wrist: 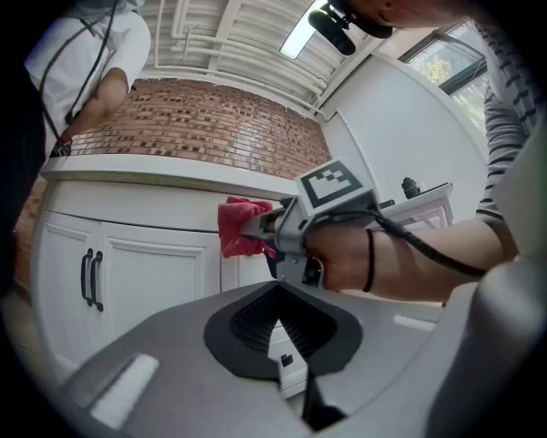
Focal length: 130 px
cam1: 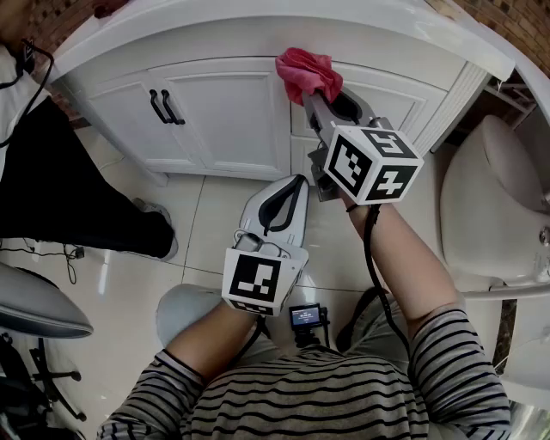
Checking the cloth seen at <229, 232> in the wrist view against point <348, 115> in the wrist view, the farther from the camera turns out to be point <348, 115> in the wrist view.
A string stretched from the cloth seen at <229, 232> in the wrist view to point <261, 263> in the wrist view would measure twelve centimetres.
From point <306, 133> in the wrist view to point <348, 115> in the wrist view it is sixty-one centimetres.
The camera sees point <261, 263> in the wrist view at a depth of twenty-eight centimetres.
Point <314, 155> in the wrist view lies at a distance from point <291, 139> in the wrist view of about thirty-one centimetres.
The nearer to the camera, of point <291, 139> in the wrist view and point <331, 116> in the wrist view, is point <291, 139> in the wrist view.
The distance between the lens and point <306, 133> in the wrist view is one hundred thirty-nine centimetres.
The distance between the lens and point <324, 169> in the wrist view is fourteen centimetres.
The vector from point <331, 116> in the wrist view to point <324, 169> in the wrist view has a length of two hundred three centimetres.
